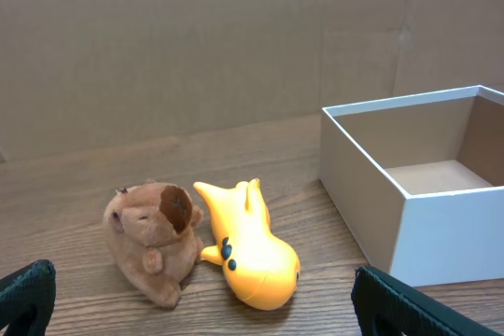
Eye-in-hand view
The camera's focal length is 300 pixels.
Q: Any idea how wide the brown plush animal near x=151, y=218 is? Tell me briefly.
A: Around 3.9 in across.
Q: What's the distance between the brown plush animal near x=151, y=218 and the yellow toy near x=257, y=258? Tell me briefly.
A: ~3.5 in
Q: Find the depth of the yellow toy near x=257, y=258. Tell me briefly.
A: Its depth is about 9.4 in.
